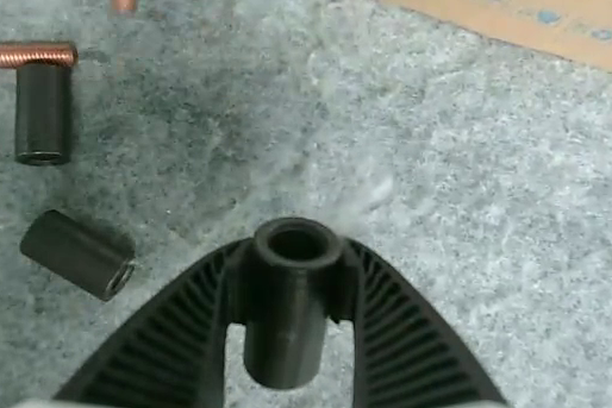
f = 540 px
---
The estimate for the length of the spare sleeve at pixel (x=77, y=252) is 0.037 meters.
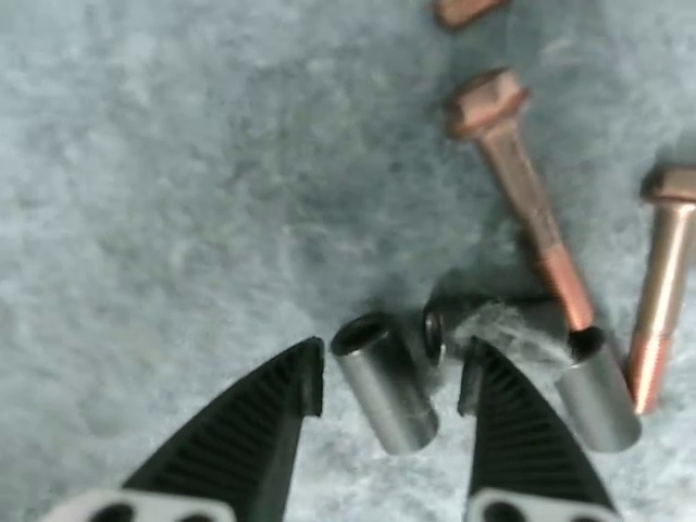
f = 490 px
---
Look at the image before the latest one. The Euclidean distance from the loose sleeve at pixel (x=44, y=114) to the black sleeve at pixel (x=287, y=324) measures 0.130 meters.
